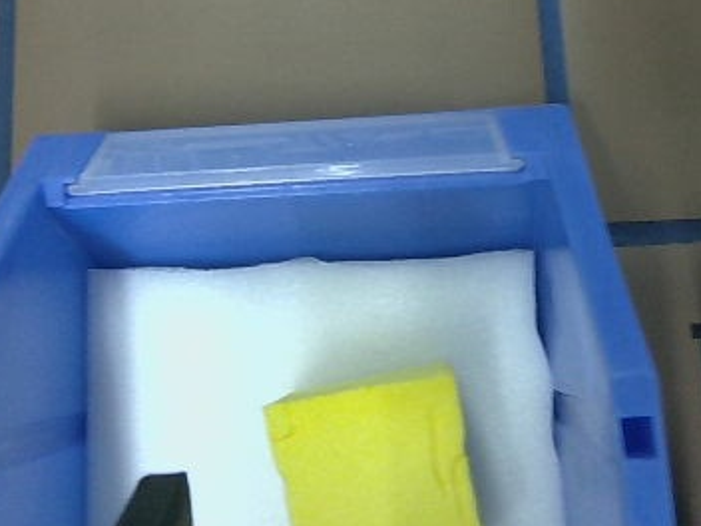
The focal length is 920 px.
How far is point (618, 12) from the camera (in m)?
0.40
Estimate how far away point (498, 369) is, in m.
0.34
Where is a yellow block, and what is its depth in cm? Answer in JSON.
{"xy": [371, 453], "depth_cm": 27.9}
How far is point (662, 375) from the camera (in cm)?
36.4
